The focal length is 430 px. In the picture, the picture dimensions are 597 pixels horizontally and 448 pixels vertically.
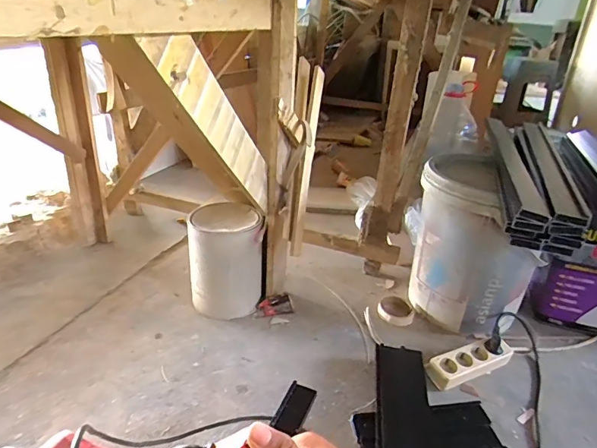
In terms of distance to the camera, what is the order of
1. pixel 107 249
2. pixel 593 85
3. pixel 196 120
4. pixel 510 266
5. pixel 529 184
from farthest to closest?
1. pixel 593 85
2. pixel 107 249
3. pixel 510 266
4. pixel 529 184
5. pixel 196 120

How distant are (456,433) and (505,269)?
1.233 feet

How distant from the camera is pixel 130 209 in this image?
4.742 ft

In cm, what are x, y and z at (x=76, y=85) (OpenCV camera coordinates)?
(-55.5, -34.7, 108.0)

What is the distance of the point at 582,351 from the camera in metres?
0.995

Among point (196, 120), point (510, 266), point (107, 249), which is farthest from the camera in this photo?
point (107, 249)

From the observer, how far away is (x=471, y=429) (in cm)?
77.0

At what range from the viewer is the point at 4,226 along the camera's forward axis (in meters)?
1.169

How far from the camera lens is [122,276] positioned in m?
1.137

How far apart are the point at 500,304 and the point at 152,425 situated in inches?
30.78

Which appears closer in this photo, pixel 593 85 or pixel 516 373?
pixel 516 373

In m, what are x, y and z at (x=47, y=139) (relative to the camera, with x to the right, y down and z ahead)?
(-0.620, -0.209, 1.064)

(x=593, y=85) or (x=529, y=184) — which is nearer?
(x=529, y=184)

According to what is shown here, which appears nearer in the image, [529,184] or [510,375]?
[529,184]

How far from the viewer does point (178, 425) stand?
77.7 cm

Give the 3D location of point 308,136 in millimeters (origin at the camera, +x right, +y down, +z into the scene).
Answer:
(21, -184, 900)

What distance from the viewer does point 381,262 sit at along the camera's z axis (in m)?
1.199

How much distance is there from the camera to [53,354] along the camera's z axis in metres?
0.886

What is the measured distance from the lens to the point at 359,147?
234.3 centimetres

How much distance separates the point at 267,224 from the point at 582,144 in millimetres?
813

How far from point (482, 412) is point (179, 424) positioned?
1.850 feet

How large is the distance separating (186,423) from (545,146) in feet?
3.181

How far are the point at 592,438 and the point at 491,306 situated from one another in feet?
1.002
